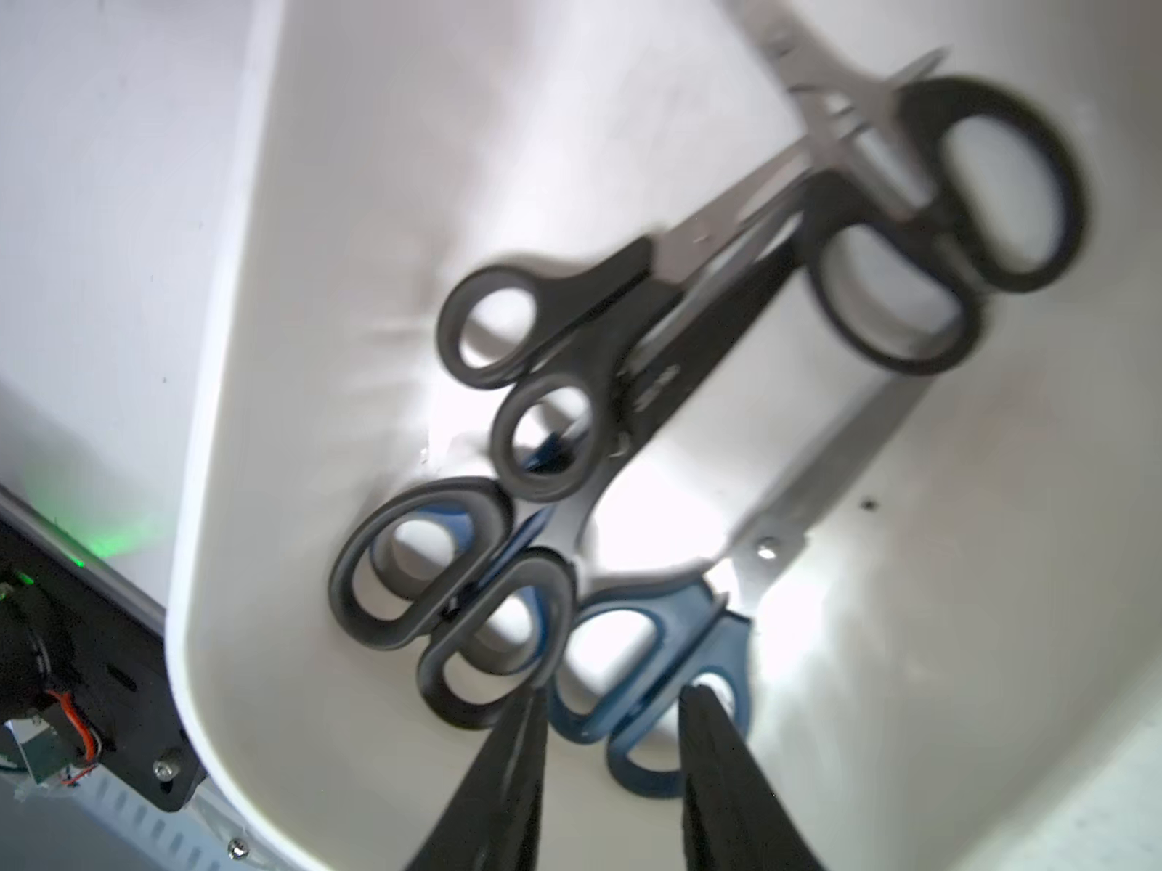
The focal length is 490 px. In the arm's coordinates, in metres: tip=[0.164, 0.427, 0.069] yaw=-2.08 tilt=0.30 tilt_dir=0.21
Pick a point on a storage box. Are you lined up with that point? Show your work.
Storage box: pixel (248, 377)
Where the gripper would land: (643, 566)
Gap right in the picture ≈ -0.074 m
Gap up in the picture ≈ 0.058 m
Picture right, in the arm's axes = (cos(yaw), sin(yaw)) = (cos(-2.08), sin(-2.08)) = (-0.487, -0.873)
Picture up, in the arm's axes = (-sin(yaw), cos(yaw)) = (0.873, -0.487)
Move = gap right × picture right + gap up × picture up = -0.074 × (-0.487, -0.873) + 0.058 × (0.873, -0.487) = (0.087, 0.036) m
Goal = tip + move = (0.164, 0.427) + (0.087, 0.036) = (0.251, 0.463) m
Length of the move = √(0.087² + 0.036²) = 0.094 m
Lined up (within 0.02 m)? 0.094 ≥ 0.02, so no
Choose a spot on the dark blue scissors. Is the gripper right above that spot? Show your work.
Dark blue scissors: pixel (670, 661)
Where the gripper would land: (643, 566)
Gap right in the picture ≈ 0.010 m
Gap up in the picture ≈ -0.026 m
Picture right, in the arm's axes = (cos(yaw), sin(yaw)) = (cos(-2.08), sin(-2.08)) = (-0.487, -0.873)
Picture up, in the arm's axes = (-sin(yaw), cos(yaw)) = (0.873, -0.487)
Move = gap right × picture right + gap up × picture up = 0.010 × (-0.487, -0.873) + (-0.026) × (0.873, -0.487) = (-0.028, 0.004) m
Goal = tip + move = (0.164, 0.427) + (-0.028, 0.004) = (0.136, 0.431) m
Length of the move = √((-0.028)² + 0.004²) = 0.028 m
Lined up (within 0.02 m)? 0.028 ≥ 0.02, so no
